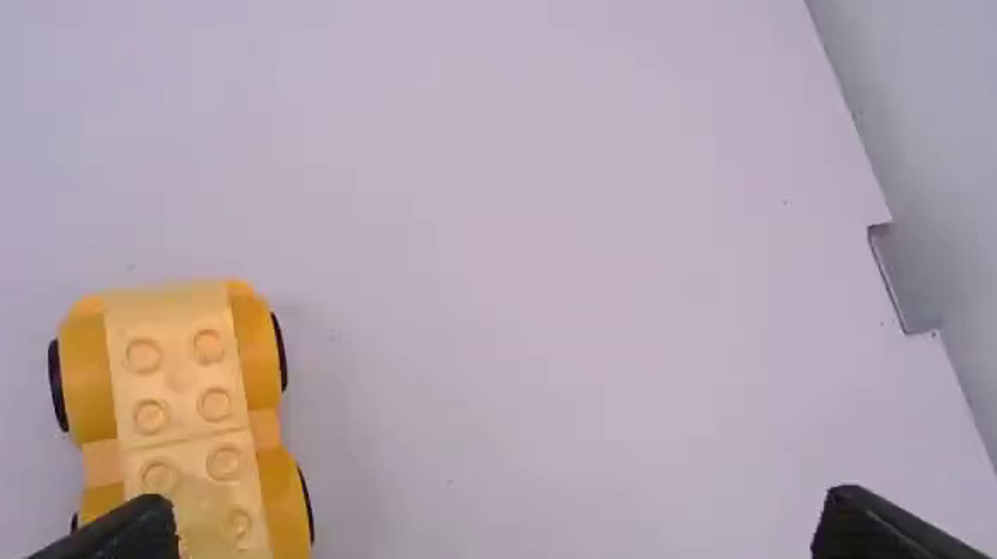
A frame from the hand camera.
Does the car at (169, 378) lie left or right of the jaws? Left, no doubt.
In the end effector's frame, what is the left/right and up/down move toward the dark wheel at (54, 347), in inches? In the gripper's frame, pointing the fingers straight at the dark wheel at (54, 347) calls for a shift of 4.7 inches left and 0.9 inches down.
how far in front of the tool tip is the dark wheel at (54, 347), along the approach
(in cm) Around 8.4 centimeters to go.
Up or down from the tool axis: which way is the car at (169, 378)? For pointing at the car at (169, 378), the required vertical shift in the end effector's frame is down.
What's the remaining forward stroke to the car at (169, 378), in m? Approximately 0.076 meters.
